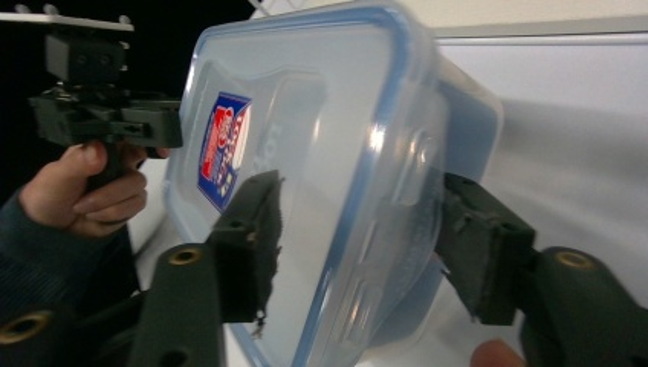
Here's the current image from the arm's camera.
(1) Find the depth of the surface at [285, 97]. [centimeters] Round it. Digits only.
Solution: 13
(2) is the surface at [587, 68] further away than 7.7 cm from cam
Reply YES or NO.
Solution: YES.
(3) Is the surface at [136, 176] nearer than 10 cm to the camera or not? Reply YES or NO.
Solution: NO.
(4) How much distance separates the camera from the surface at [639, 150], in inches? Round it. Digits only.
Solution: 5
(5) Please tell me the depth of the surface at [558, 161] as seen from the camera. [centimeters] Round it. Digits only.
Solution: 14
